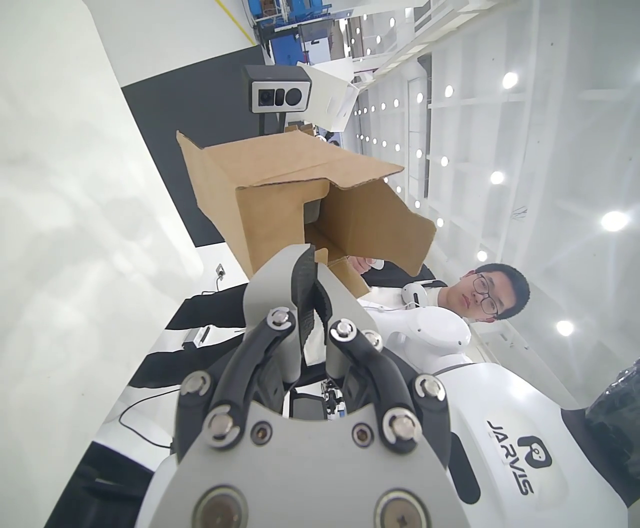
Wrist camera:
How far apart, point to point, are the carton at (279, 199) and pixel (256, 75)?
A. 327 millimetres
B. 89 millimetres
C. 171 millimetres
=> C
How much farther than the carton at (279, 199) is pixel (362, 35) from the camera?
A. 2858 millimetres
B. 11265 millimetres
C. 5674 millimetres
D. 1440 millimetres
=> C
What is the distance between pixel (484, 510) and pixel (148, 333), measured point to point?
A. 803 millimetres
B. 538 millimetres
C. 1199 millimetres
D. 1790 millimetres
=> B
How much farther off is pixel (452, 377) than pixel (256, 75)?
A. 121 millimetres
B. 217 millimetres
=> A
